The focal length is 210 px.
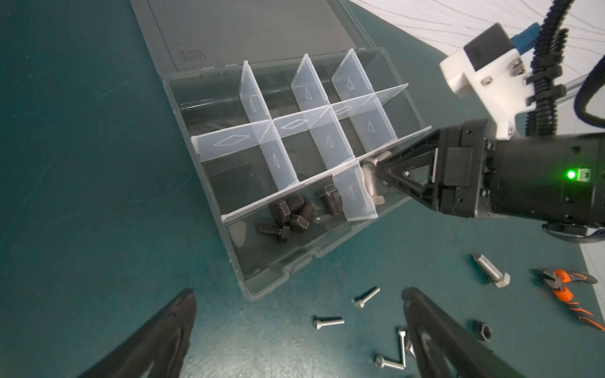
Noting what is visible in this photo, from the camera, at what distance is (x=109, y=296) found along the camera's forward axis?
169 millimetres

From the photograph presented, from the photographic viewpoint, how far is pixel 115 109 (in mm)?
204

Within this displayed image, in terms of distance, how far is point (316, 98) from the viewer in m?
0.248

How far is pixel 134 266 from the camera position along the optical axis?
0.180 meters

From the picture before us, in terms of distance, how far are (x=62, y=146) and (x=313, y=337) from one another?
0.284 meters

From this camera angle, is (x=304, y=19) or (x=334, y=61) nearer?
(x=334, y=61)

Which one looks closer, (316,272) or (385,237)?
(316,272)

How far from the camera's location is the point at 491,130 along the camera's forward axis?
0.548 feet

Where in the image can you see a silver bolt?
(369, 183)

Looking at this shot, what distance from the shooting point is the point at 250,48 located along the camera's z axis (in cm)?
27.8

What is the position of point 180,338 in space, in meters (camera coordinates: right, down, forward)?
(-0.047, 0.058, 0.084)

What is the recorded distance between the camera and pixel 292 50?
30.3cm

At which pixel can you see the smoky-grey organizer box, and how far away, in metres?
(276, 282), 0.173 metres

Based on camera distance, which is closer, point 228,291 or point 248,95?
point 228,291

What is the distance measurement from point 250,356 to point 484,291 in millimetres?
346

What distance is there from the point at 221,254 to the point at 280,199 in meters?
0.079

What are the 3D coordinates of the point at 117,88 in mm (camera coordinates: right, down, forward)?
(-181, -88, 210)

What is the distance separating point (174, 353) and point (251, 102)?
20.6 centimetres

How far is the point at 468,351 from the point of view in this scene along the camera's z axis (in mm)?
62
